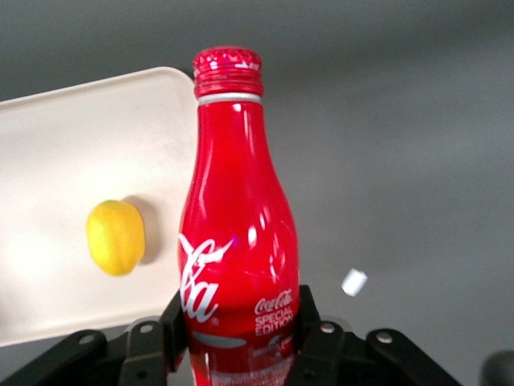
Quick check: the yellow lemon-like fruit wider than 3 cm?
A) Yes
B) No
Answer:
A
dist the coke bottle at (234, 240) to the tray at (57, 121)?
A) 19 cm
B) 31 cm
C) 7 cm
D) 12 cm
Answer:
B
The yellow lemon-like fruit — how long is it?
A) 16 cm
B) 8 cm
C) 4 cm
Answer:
B
